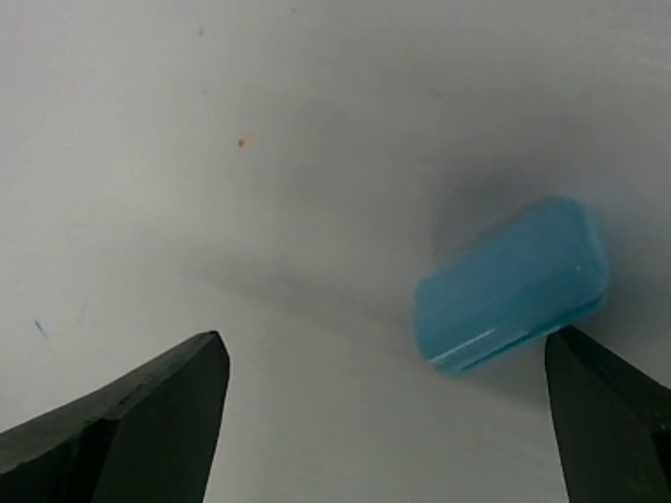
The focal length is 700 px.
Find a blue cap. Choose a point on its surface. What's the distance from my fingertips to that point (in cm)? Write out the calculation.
Where the fingertips would meet: pixel (385, 345), depth ≈ 14.9 cm
Blue cap: pixel (536, 276), depth ≈ 14.3 cm
Ahead = object depth - fingertip depth = 14.3 - 14.9 = -0.6 cm
Right of the fingertips ≈ 3.1 cm
Down from the fingertips ≈ -1.5 cm
Total distance = sqrt(ahead^2 + right^2 + down^2) = sqrt((-0.6)^2 + 3.1^2 + (-1.5)^2) = 3.5 cm
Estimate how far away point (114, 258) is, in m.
0.192
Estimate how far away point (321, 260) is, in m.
0.168
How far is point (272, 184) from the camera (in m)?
0.167
